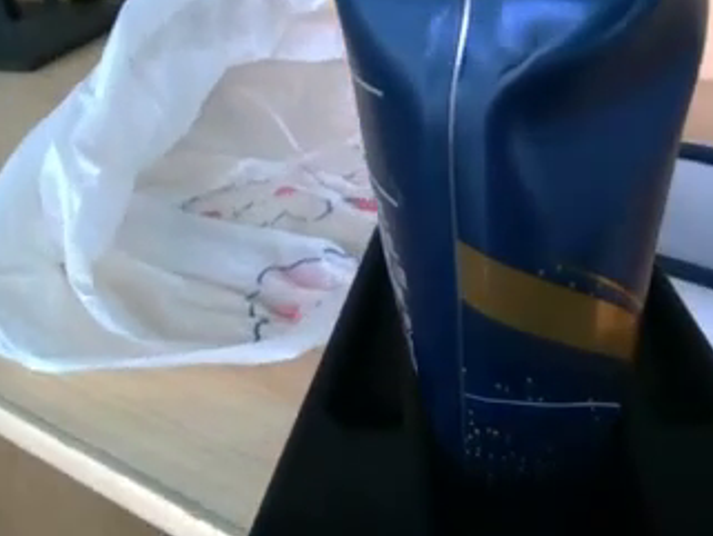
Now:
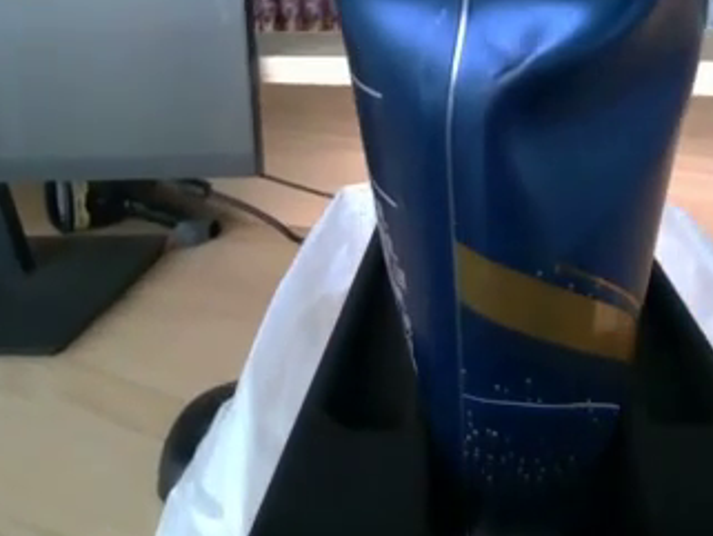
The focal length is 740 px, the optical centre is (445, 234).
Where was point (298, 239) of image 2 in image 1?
hidden
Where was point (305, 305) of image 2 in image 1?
out of view
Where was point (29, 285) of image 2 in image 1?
[14, 28]
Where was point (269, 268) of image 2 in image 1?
hidden
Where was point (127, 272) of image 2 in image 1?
[91, 24]
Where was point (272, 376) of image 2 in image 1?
[138, 24]
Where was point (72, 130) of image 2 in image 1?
out of view
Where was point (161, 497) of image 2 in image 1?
hidden
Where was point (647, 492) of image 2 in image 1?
on the gripper
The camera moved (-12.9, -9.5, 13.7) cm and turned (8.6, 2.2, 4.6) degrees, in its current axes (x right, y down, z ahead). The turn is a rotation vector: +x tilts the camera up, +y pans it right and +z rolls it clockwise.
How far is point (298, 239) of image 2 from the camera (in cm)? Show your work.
In image 1: hidden, so can't triangulate
Estimated depth ≈ 62.8 cm
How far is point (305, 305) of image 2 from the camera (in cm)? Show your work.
In image 1: out of view, so can't triangulate
Estimated depth ≈ 31.2 cm
